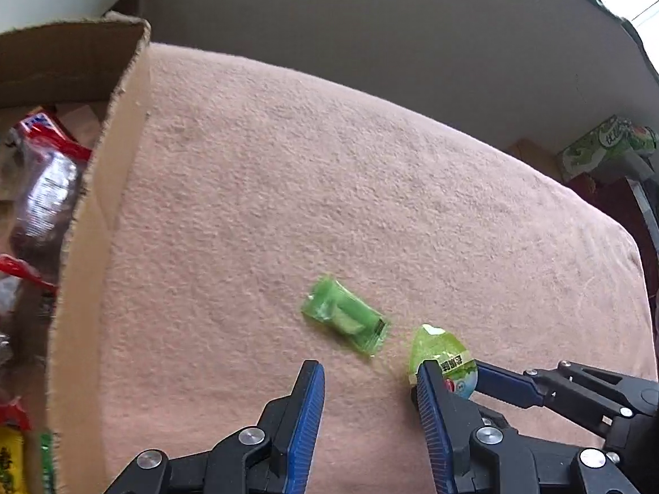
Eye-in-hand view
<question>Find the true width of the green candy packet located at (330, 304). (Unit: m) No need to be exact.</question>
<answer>approx. 0.02 meters</answer>
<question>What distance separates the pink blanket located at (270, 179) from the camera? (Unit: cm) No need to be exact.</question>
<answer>approx. 19 centimeters</answer>
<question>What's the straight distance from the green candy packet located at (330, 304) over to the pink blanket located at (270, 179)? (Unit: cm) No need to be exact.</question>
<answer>approx. 8 centimeters</answer>
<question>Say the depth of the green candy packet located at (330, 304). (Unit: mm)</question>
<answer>approx. 181 millimeters</answer>
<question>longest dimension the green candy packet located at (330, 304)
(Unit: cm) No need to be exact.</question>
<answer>approx. 5 centimeters</answer>
